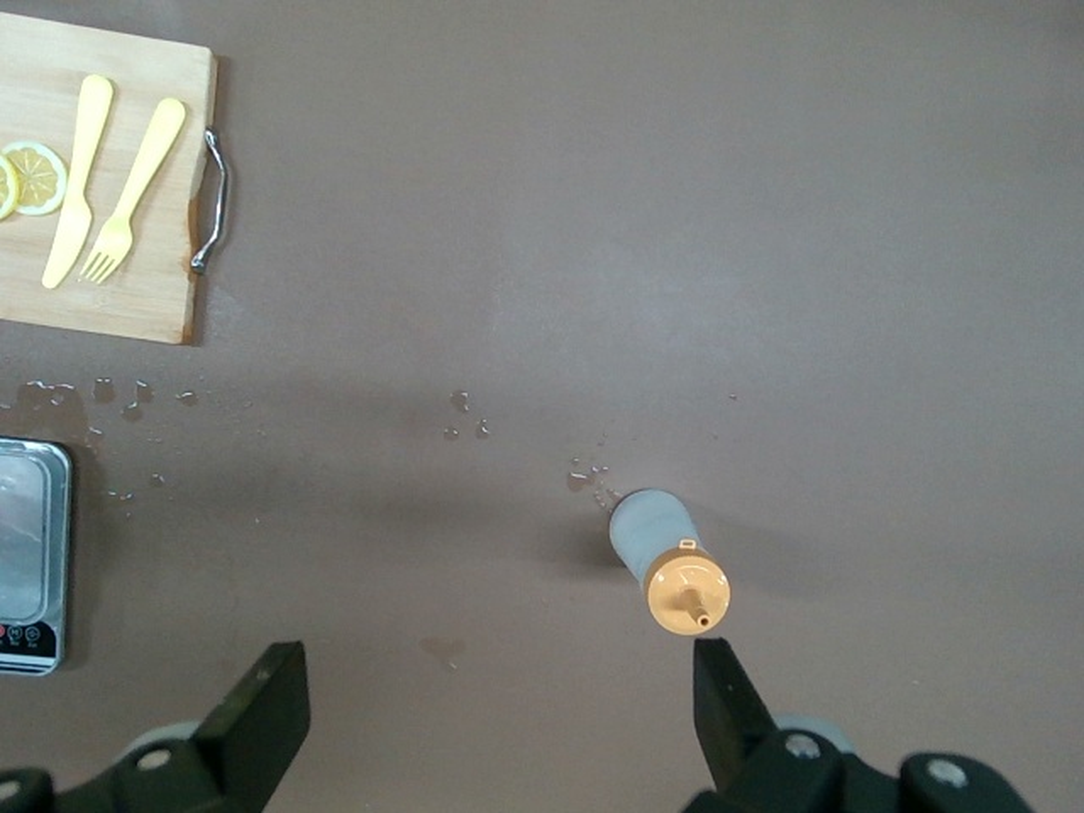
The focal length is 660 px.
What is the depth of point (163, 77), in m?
0.518
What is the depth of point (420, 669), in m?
0.589
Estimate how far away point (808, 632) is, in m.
0.589
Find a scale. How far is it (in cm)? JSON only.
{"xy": [36, 470], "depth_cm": 53.2}
